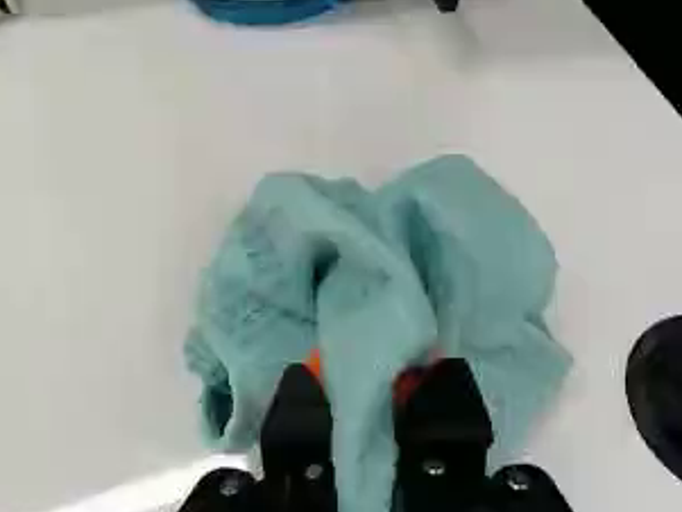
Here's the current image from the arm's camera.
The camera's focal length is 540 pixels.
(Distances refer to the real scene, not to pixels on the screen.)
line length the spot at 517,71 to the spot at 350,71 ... 11.2 centimetres.
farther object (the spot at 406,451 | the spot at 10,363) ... The spot at 10,363.
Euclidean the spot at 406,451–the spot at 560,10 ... 36.9 centimetres.
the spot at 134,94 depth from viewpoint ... 34.6 centimetres.
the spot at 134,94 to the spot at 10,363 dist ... 17.5 centimetres.
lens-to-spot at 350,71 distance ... 35.7 centimetres.
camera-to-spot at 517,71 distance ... 35.6 centimetres.
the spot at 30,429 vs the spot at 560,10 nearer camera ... The spot at 30,429.
